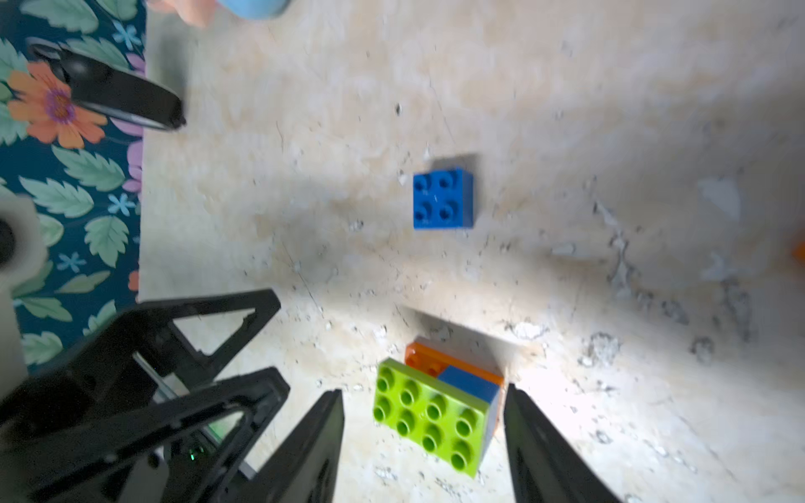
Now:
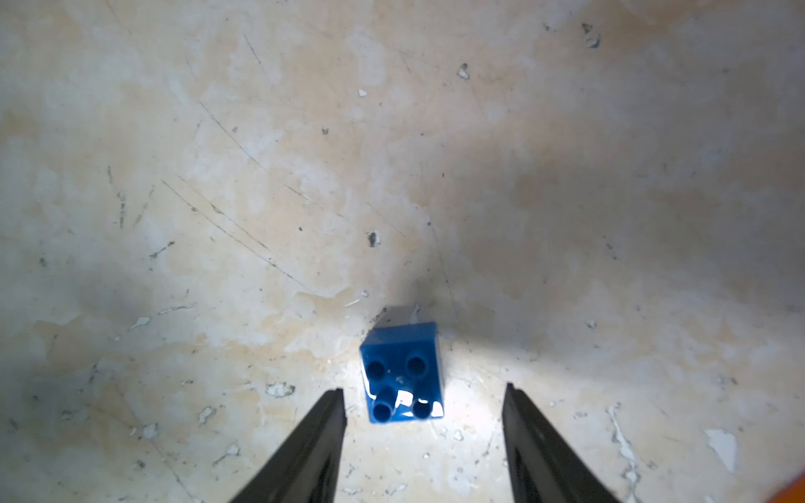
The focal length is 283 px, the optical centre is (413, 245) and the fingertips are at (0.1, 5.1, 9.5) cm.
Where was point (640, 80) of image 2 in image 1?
out of view
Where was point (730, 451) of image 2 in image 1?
[731, 196]
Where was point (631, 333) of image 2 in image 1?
[597, 111]
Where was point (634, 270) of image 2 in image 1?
[591, 56]
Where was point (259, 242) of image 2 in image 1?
[340, 136]
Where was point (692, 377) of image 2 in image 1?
[668, 133]
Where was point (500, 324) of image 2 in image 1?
[485, 139]
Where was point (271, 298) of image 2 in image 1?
[347, 167]
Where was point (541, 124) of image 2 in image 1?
out of view
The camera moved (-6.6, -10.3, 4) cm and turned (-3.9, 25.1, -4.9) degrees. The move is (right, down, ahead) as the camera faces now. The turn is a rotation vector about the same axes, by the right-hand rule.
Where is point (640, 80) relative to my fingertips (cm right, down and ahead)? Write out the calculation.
Same point in image 1: out of view, so can't triangulate
Depth by eye: about 11.4 cm
Right of the camera: about 9.2 cm
Down from the camera: about -6.2 cm
Offset = (right, down, depth) - fingertips = (9.2, -6.2, 11.4) - (0.1, 5.1, 9.5) = (9.1, -11.3, 1.9) cm
Between the fingers? no
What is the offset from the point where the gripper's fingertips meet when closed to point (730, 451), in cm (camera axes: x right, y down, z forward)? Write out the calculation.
Same point in image 1: (731, 196)
Lens distortion: small
Without the rotation = (731, 196) rotated by (3.9, -25.1, 4.9) degrees = (539, 208)
Parallax in y = 208 - 451 = -243 px
Pixels from centre = 208 - 245 = -37 px
Depth = (focal length * move down - pixels from centre * move ahead) / parallax = (283 * (-10.3) - (-37) * 4) / (-243) = (-2914.9 - (-148)) / (-243) = -2766.9 / (-243) = 11.4 cm
Right of the camera: about 12.8 cm
Down from the camera: about 7.8 cm
Offset = (right, down, depth) - fingertips = (12.8, 7.8, 11.4) - (0.1, 5.1, 9.5) = (12.7, 2.7, 1.9) cm
Between the fingers? no
